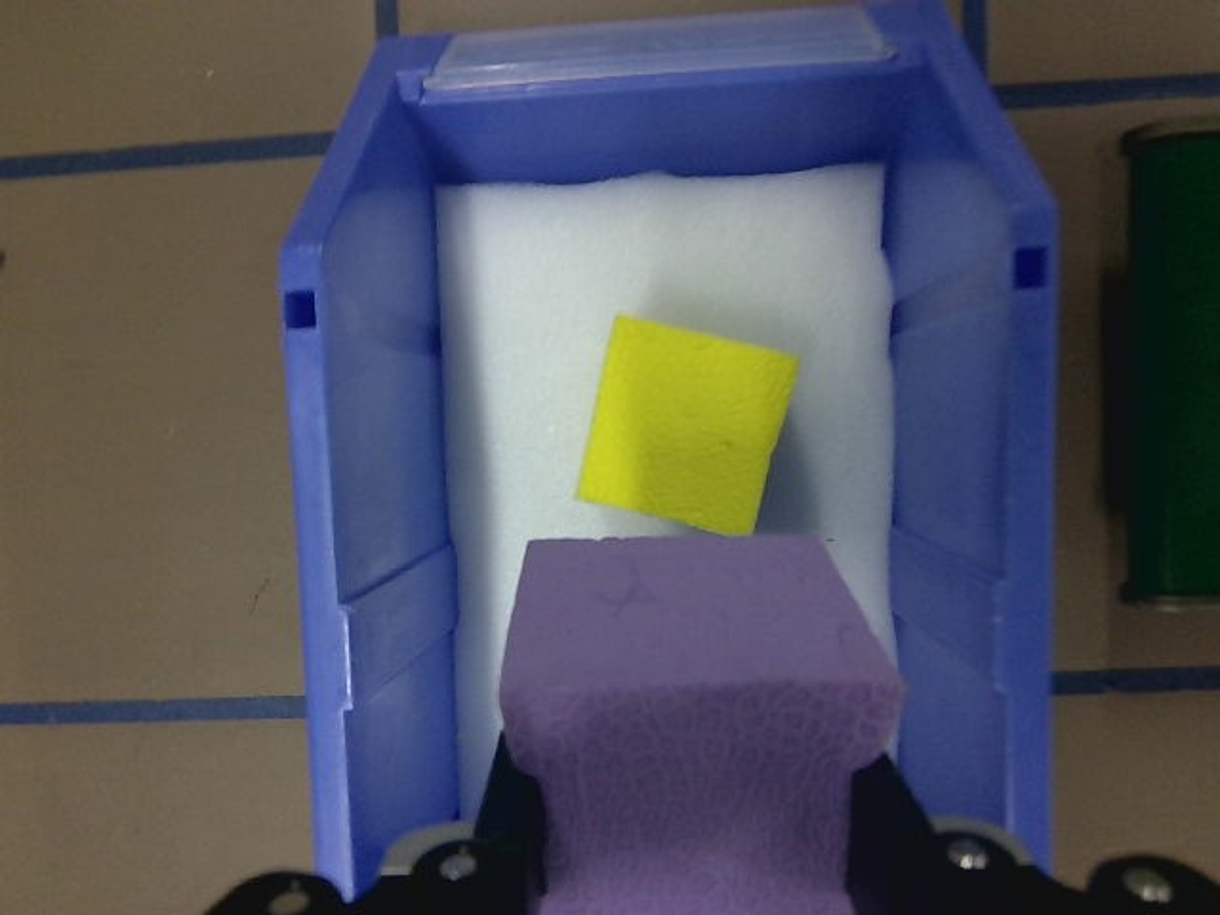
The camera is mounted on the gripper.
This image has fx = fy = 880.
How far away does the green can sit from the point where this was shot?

28.6cm from the camera.

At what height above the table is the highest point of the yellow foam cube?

It reaches 9.3cm.

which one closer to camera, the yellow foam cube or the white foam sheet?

The yellow foam cube, by the look of it.

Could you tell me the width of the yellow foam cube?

I'd say 5.7cm.

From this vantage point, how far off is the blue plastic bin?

I'd estimate 25.0cm.

